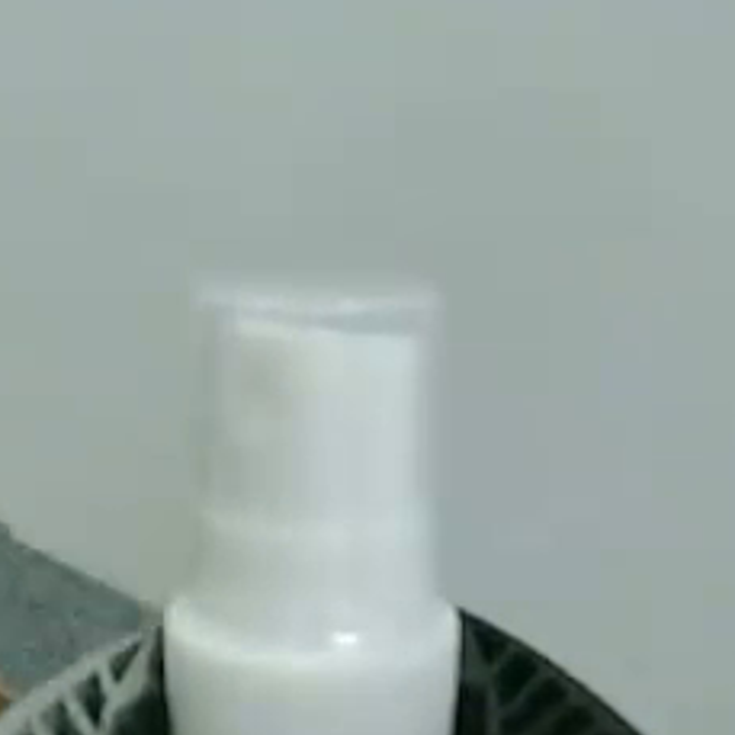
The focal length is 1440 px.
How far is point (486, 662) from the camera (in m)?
0.123
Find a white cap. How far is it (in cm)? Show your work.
Position in the image: (312, 630)
Edges: (184, 587), (434, 587)
Size in pixels = 434 - 184 = 250 px
Physical size ≈ 2.1 cm
Depth = focal length * physical size / size in pixels = 1440 * 2.1 / 250 = 12.1 cm
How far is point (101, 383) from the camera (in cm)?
58.5
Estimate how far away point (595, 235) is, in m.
0.583
